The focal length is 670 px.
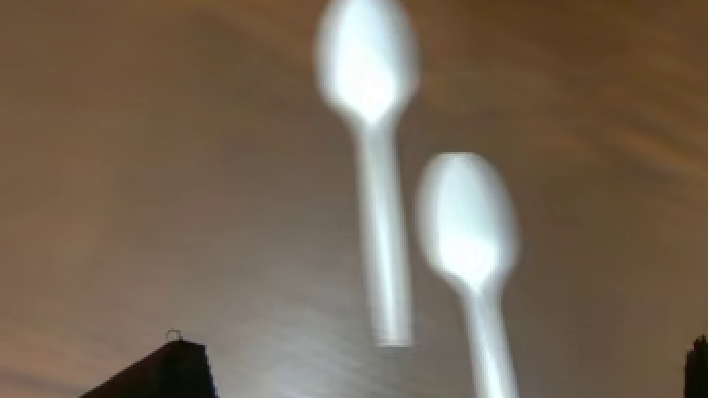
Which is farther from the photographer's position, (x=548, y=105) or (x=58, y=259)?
(x=58, y=259)

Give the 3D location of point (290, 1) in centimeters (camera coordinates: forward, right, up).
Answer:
(31.1, -2.9, 9.3)

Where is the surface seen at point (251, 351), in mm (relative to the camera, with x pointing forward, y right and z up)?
(331, -47, -72)

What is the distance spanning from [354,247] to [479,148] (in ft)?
0.246

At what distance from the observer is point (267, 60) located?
31.5 centimetres

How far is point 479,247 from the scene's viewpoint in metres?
0.311

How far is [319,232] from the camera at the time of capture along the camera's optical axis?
321 mm

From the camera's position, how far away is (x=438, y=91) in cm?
30.7

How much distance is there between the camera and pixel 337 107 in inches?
12.35

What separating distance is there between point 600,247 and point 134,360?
0.227 metres

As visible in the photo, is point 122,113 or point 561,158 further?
point 122,113

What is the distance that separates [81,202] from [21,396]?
98 mm

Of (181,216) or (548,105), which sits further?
(181,216)

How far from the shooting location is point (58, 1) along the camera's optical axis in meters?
0.324

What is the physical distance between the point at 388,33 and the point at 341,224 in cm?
9.2

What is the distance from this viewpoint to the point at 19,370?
345 millimetres

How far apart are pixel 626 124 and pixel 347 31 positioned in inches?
5.44

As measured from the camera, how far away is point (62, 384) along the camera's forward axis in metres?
0.343

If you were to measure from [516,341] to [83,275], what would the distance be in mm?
207

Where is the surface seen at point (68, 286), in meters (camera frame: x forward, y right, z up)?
(0.338, -0.133, -0.040)

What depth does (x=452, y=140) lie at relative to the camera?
12.17 inches
